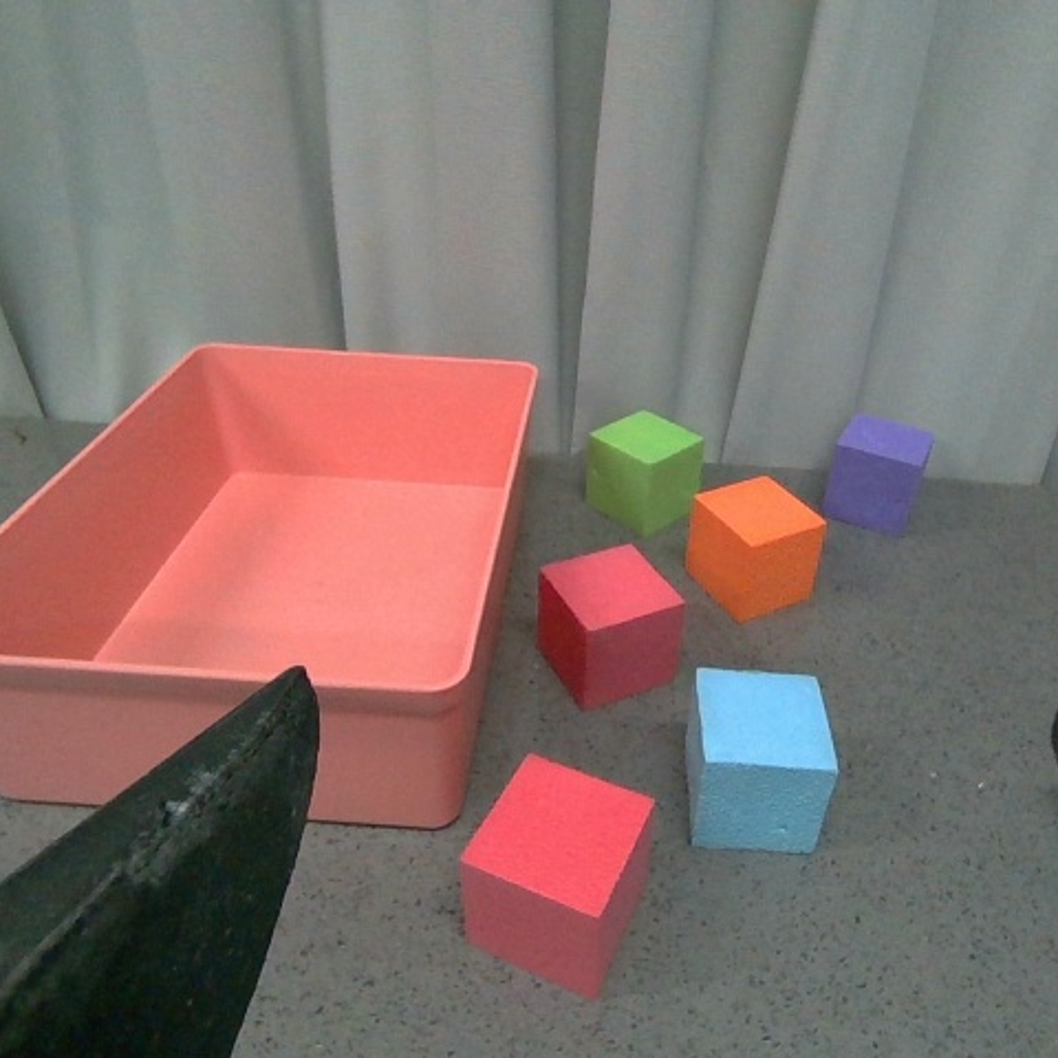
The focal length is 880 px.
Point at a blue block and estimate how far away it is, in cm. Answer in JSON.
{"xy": [763, 765], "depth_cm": 38.2}
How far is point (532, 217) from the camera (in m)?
0.637
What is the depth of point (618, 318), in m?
0.669
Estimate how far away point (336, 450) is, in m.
0.665
